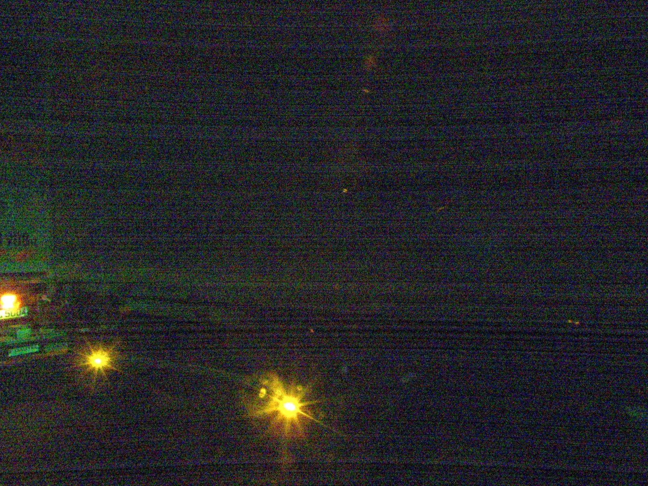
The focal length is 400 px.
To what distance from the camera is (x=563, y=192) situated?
151cm

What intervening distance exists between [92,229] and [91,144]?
607 millimetres

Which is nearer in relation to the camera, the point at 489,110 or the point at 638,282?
the point at 638,282

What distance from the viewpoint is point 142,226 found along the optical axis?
2610 mm

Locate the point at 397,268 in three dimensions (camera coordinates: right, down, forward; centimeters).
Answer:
(29, 10, 158)

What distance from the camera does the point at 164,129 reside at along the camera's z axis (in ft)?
8.25

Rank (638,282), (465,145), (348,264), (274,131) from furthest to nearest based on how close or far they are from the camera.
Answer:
(274,131) → (348,264) → (465,145) → (638,282)

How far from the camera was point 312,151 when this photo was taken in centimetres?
187

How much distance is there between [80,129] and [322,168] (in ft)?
7.32

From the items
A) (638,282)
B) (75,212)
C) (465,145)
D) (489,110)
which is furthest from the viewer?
(75,212)

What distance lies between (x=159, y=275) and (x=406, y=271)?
1.68 metres

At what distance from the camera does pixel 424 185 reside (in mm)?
1624

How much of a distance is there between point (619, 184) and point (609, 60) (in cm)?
37

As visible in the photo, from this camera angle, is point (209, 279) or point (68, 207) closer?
point (209, 279)

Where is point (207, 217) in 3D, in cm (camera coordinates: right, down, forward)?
(-64, -13, 218)

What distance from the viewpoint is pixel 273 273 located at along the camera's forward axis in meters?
2.07

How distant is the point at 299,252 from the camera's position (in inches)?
78.2

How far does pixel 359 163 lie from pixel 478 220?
21.5 inches

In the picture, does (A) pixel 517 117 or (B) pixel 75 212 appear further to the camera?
(B) pixel 75 212

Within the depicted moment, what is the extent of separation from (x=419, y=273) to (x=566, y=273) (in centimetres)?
49

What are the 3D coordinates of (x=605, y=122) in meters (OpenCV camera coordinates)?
(0.91, -0.37, 1.29)

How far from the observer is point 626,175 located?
125cm

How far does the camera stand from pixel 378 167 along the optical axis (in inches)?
65.1
